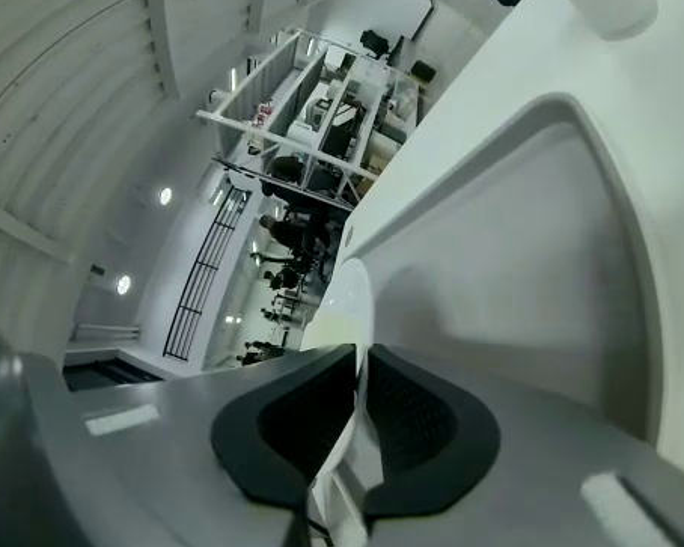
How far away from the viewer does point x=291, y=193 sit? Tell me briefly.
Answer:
207 cm.
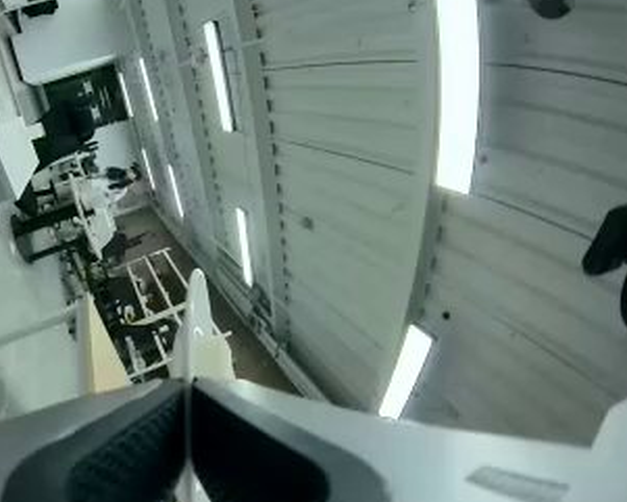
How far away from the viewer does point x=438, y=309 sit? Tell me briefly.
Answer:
214 cm.
